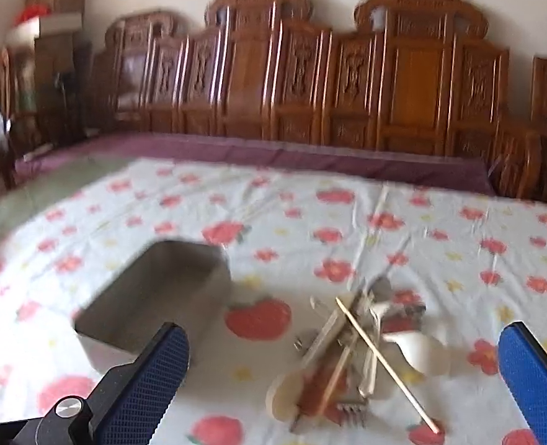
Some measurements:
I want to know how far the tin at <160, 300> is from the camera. 0.48 m
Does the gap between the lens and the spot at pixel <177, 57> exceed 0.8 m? yes
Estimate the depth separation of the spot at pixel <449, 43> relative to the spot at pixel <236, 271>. 0.66 m
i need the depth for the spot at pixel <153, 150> 1.56 m
